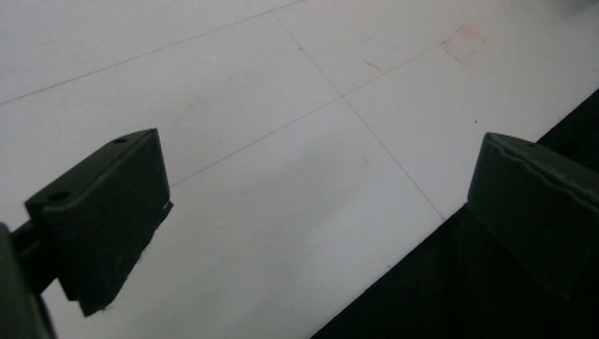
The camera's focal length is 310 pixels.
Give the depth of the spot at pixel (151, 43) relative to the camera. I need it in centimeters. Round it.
It's 21cm away.
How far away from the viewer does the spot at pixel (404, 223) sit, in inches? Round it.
Roughly 7in.
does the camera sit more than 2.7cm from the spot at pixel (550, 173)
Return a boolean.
True
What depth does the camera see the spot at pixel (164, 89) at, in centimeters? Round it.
Depth: 19cm.
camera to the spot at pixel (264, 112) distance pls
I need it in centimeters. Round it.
Around 20cm.
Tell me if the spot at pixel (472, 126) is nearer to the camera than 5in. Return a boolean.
False
